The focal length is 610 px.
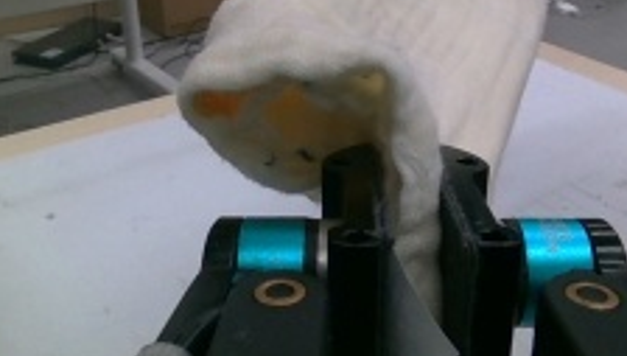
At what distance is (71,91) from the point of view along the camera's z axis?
205.6 cm

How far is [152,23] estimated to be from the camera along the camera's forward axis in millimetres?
2513

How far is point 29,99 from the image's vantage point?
1995mm

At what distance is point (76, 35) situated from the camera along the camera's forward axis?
2.359 meters

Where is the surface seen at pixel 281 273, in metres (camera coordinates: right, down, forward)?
(-0.004, 0.012, 0.076)

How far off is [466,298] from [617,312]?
0.020m

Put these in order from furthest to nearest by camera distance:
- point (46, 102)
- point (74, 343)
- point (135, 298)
1. point (46, 102)
2. point (135, 298)
3. point (74, 343)

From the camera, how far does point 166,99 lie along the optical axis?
58.6cm

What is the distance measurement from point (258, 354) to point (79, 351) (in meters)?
0.275

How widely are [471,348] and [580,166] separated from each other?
1.405ft

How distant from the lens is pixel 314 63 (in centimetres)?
9.2

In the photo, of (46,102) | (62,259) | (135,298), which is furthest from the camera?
(46,102)

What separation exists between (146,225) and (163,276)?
0.166 ft

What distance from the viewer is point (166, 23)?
2443 mm

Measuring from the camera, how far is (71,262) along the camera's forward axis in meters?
0.360

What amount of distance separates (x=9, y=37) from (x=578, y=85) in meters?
2.436

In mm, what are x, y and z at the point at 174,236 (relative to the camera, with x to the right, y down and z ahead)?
(-86, 36, 382)

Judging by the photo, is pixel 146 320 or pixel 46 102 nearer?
pixel 146 320

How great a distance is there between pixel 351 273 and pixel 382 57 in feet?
0.112

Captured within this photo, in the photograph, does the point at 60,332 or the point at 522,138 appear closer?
the point at 60,332

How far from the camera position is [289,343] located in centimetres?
6.2

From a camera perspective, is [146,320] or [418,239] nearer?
[418,239]

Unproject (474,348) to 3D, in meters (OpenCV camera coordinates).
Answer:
(0.022, 0.023, 0.081)
